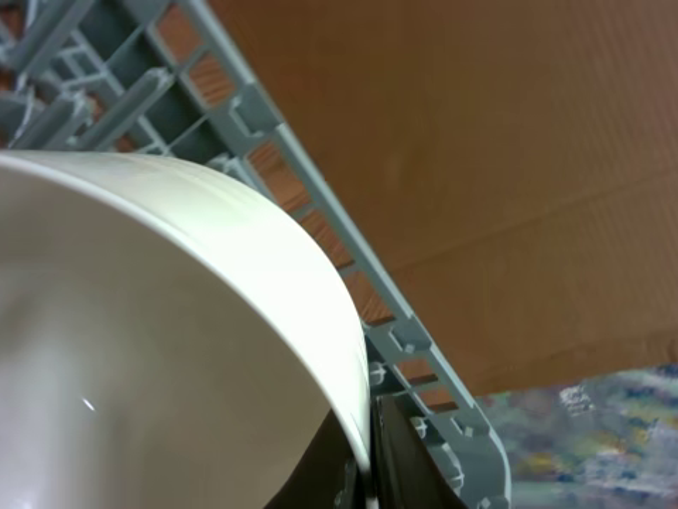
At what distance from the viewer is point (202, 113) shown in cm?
29.7

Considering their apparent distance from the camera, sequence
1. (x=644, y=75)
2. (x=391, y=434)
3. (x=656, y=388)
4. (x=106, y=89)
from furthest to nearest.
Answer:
1. (x=656, y=388)
2. (x=644, y=75)
3. (x=106, y=89)
4. (x=391, y=434)

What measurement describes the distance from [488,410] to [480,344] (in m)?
0.120

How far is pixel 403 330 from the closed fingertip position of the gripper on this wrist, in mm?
246

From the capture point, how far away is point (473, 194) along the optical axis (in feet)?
1.412

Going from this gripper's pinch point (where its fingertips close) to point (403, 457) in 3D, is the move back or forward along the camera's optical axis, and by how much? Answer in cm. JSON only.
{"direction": "back", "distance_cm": 2.9}

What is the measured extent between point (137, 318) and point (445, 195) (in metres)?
0.357

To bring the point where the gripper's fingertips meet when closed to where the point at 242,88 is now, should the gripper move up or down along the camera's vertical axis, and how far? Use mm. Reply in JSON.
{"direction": "up", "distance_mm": 135}

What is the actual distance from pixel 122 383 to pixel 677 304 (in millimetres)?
474

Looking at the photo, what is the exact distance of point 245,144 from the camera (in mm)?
297

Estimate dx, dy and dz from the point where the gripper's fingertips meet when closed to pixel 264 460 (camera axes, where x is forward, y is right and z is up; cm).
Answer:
(3.6, -2.6, -2.4)

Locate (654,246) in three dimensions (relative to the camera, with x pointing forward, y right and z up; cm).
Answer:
(39.5, 28.6, 0.7)

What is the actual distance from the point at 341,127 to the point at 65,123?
28.3cm

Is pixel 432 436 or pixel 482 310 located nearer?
pixel 432 436

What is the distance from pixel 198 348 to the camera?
133mm

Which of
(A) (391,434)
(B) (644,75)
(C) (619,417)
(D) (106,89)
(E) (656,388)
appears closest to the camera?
(A) (391,434)

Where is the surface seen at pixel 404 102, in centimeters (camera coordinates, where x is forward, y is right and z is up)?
(41.0, 6.0, 13.7)

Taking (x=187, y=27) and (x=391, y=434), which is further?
(x=187, y=27)

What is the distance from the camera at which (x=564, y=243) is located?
42.3cm

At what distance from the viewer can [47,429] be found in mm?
129

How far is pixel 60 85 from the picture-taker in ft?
0.905

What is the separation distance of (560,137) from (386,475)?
15.33 inches

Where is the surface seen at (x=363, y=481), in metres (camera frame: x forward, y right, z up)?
(0.071, 0.004, -0.035)

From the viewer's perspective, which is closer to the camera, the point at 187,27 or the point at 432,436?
the point at 187,27

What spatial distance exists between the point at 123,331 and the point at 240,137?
19.0cm

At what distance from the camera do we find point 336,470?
63 mm

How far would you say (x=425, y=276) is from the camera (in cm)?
49.3
